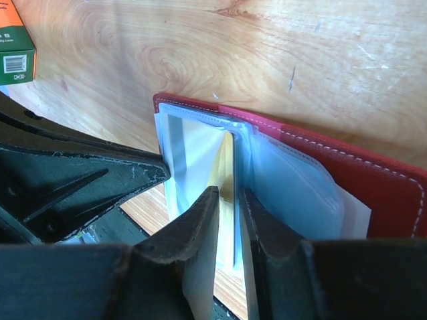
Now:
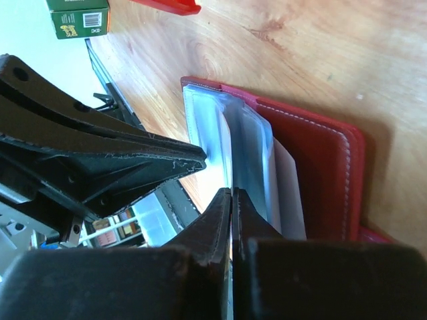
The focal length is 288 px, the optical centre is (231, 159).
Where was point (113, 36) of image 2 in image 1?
[41, 81]
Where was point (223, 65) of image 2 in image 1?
[186, 62]
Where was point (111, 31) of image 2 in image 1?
[38, 76]
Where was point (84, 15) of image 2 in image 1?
[5, 58]
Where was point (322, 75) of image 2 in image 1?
[308, 28]
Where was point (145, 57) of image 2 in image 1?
[84, 90]
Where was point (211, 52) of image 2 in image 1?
[169, 53]
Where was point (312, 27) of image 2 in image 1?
out of view
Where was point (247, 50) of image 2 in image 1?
[215, 34]
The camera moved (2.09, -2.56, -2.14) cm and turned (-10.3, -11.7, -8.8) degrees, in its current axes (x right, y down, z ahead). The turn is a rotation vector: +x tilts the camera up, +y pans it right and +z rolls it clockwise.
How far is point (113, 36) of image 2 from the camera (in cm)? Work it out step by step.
In image 1: (41, 81)
Lens distortion: small
Without the rotation = (41, 81) rotated by (10.3, 11.7, 8.8) degrees = (123, 10)
Parallax in y = 10 − 36 = -26 px
Pixels from centre = 10 − 159 = -149 px
Depth = (focal length × move down − pixels from centre × move ahead) / parallax = (288 × (-2.56) − (-149) × (-2.14)) / (-26) = (-737.28 − 318.86) / (-26) = -1056.14 / (-26) = 40.6 cm
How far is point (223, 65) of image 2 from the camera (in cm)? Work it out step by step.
In image 1: (186, 62)
Lens distortion: small
Without the rotation = (186, 62) rotated by (10.3, 11.7, 8.8) degrees = (265, -1)
Parallax in y = -1 − 65 = -66 px
Pixels from centre = -1 − 159 = -160 px
Depth = (focal length × move down − pixels from centre × move ahead) / parallax = (288 × (-2.56) − (-160) × (-2.14)) / (-66) = (-737.28 − 342.4) / (-66) = -1079.68 / (-66) = 16.4 cm
